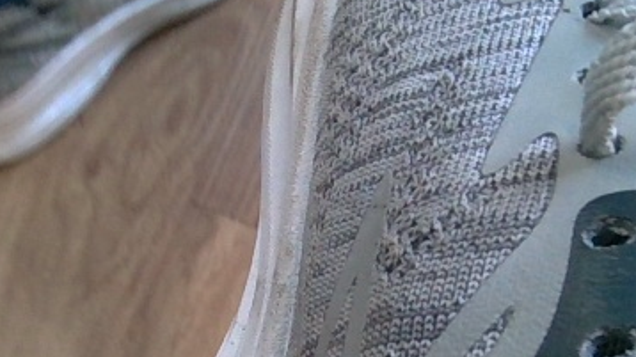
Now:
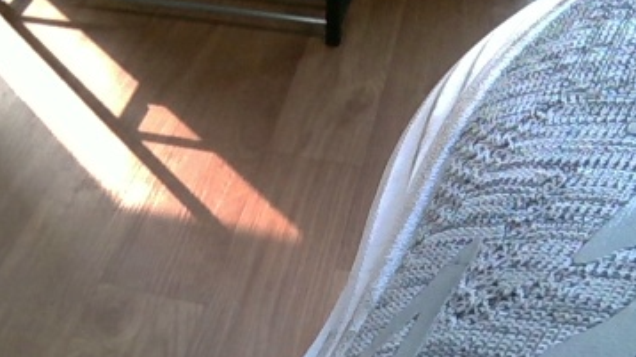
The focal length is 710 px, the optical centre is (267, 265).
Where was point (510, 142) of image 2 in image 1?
moved
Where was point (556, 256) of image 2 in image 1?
moved
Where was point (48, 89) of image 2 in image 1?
out of view
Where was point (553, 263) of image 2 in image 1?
moved
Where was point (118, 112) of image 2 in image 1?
out of view
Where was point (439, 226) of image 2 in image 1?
moved
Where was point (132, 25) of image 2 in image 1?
out of view
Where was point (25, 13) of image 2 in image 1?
out of view
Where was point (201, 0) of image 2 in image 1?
out of view
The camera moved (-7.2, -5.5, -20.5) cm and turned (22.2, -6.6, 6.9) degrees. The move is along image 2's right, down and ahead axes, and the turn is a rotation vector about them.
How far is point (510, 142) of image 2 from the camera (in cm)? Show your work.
In image 1: it moved, so can't triangulate
Estimated depth ~ 12.3 cm
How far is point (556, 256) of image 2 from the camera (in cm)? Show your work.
In image 1: it moved, so can't triangulate
Estimated depth ~ 8.9 cm
